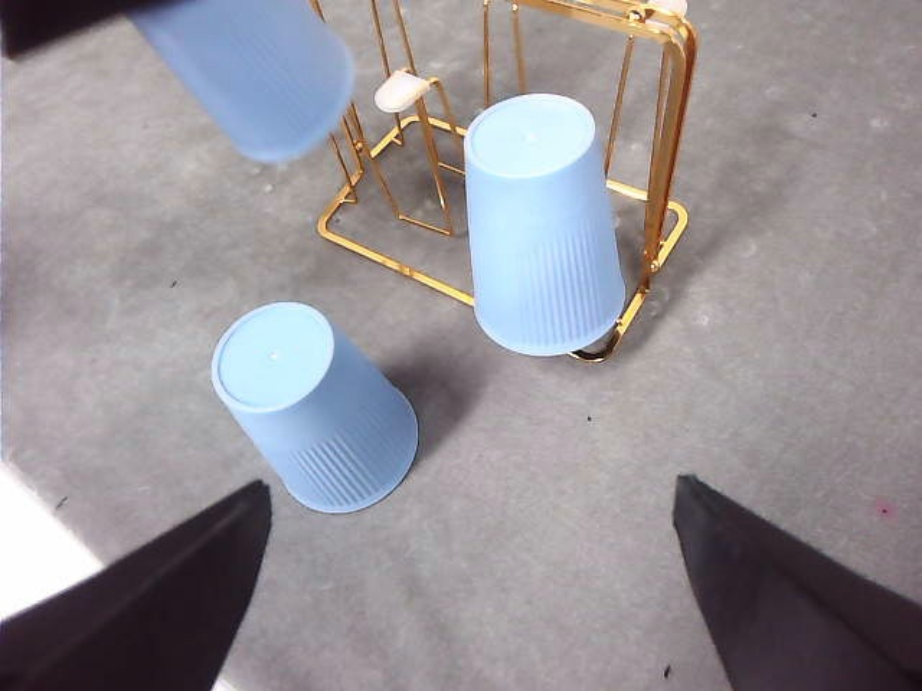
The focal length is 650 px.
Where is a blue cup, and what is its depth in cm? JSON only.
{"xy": [334, 428], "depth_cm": 29.9}
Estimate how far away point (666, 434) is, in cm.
35.2
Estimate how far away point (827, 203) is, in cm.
40.8
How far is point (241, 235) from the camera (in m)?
0.473
